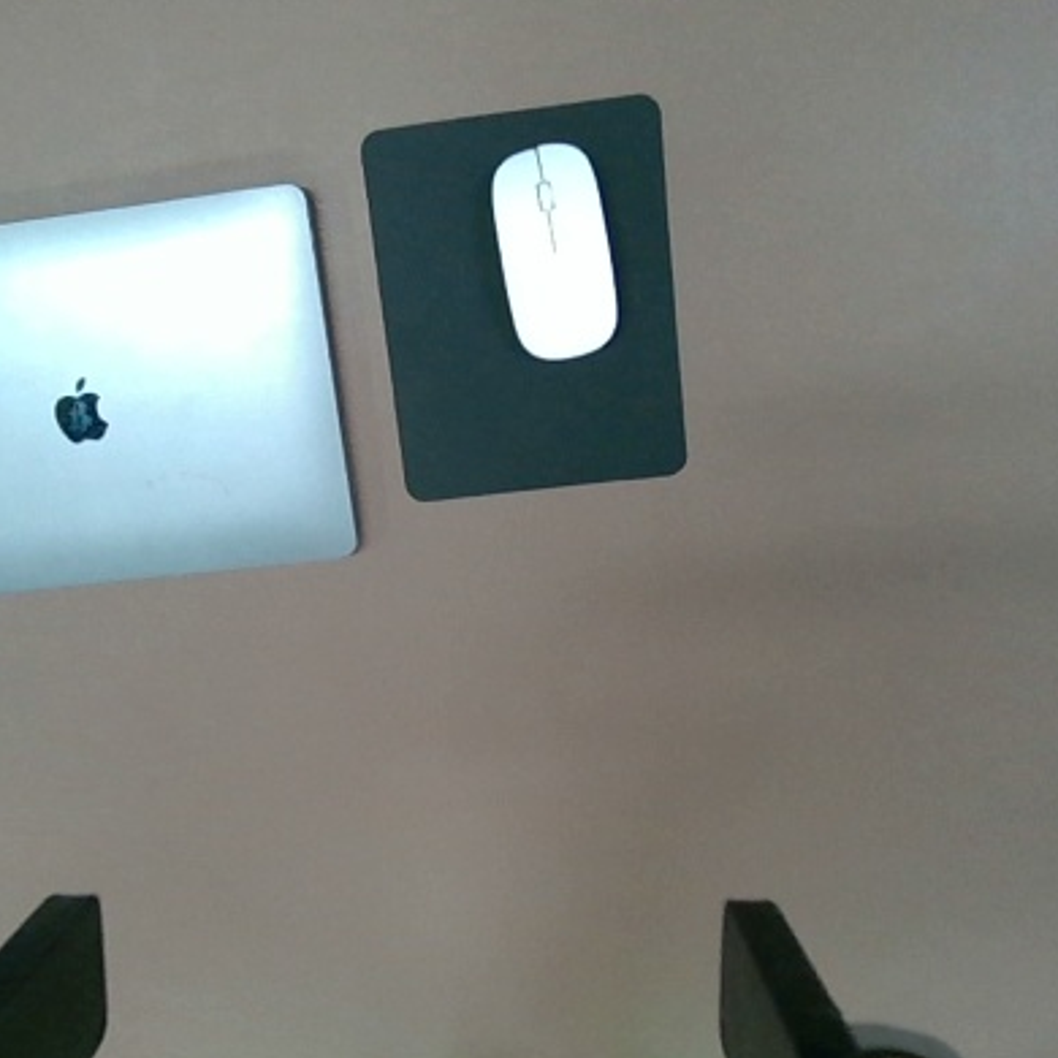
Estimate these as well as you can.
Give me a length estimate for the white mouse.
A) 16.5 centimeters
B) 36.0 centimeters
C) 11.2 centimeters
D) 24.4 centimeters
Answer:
C)
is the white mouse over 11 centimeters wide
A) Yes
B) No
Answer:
B)
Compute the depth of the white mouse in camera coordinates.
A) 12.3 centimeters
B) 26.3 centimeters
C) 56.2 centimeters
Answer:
C)
